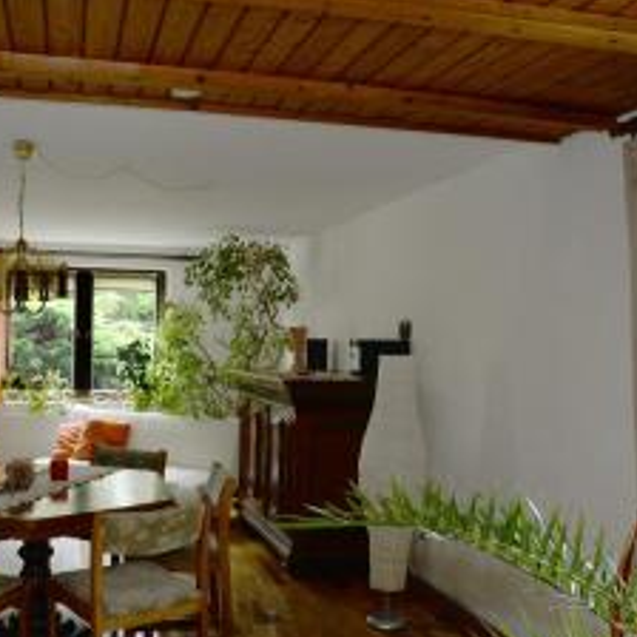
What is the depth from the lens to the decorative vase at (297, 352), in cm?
590.2
